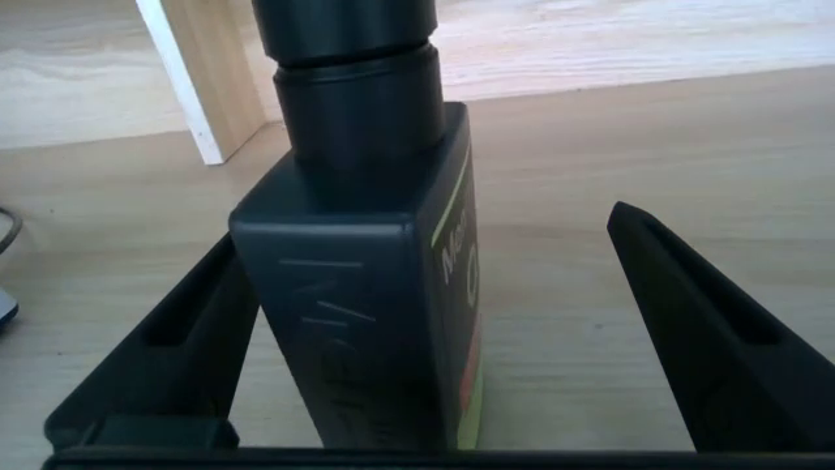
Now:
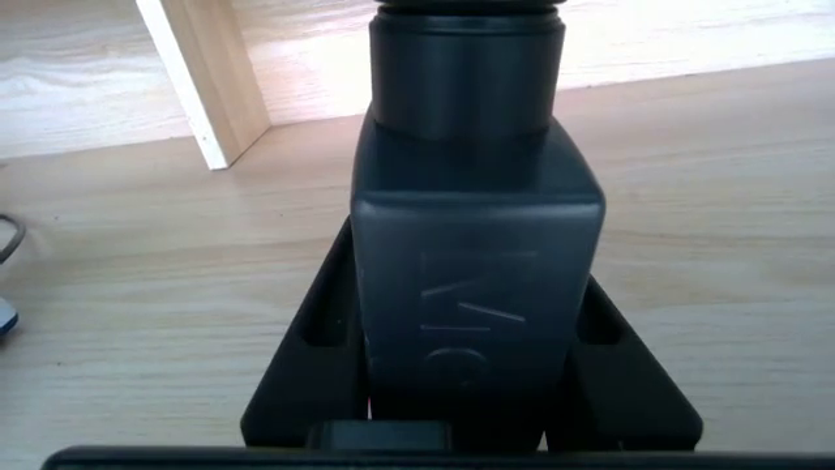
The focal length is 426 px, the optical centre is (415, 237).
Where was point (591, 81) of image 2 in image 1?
[581, 84]
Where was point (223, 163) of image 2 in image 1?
[219, 159]
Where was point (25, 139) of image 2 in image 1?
[20, 130]
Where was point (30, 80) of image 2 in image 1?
[26, 72]
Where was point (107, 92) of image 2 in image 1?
[104, 85]
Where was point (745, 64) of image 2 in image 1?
[731, 71]
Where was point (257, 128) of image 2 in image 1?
[253, 124]
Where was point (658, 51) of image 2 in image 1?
[647, 57]
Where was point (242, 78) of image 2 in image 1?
[238, 75]
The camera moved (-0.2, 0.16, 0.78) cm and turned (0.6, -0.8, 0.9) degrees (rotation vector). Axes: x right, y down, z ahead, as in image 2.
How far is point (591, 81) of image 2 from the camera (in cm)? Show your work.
In image 1: (581, 84)
Lens distortion: small
With the camera's turn undone = (581, 84) rotated by (-0.6, 0.8, -0.9) degrees = (585, 86)
Disparity in x = 585 − 591 = -6 px, too small to triangulate
Depth by eye ≈ 38.0 cm
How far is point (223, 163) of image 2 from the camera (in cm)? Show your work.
In image 1: (219, 159)
Lens distortion: small
With the camera's turn undone = (219, 159) rotated by (-0.6, 0.8, -0.9) degrees = (225, 167)
Disparity in y = 167 − 163 = 4 px, too small to triangulate
Depth by eye ≈ 33.7 cm
